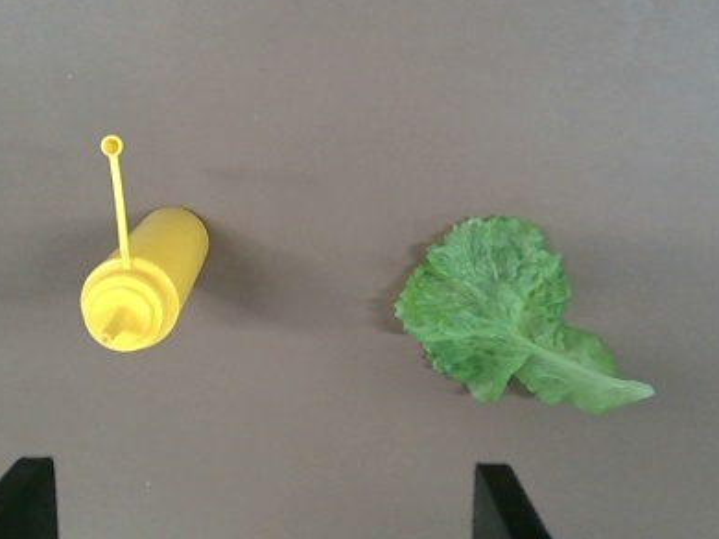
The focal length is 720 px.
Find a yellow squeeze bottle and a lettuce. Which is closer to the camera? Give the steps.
Yellow squeeze bottle: pixel (135, 294), depth ~ 33.1 cm
Lettuce: pixel (483, 303), depth ~ 46.8 cm
Comparison: 33.1 < 46.8
Closer: yellow squeeze bottle
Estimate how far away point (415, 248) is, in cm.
48.0
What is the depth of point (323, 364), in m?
0.497
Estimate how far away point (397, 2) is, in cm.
44.8
